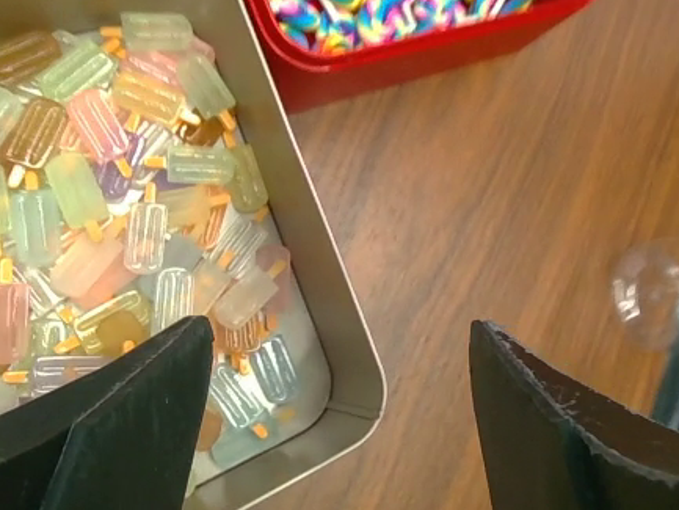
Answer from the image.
How far does the camera sit from the surface at (x=33, y=311)?
8.7 in
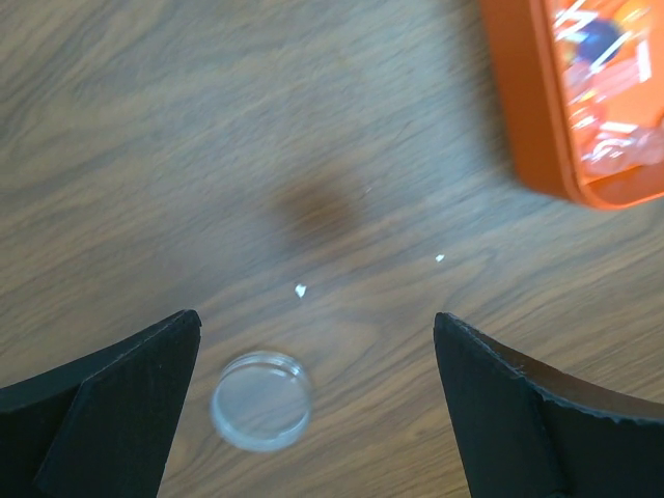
How far does the camera sit from the surface at (x=572, y=34)?
8.1 in
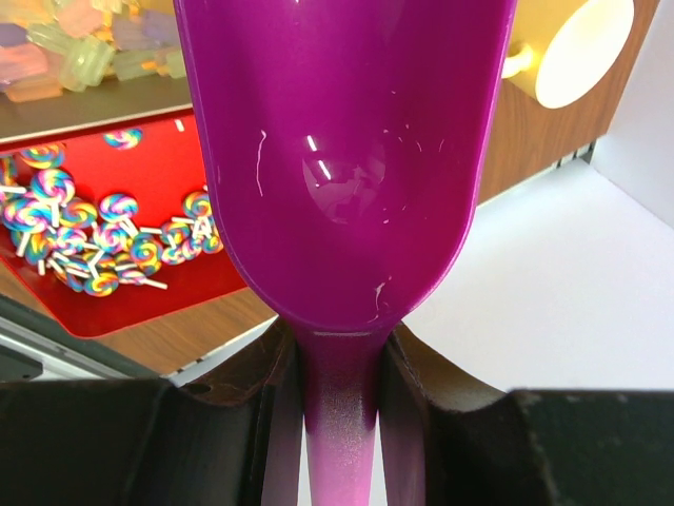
How far does the camera sit from the surface at (x=562, y=453)?
1.2 in
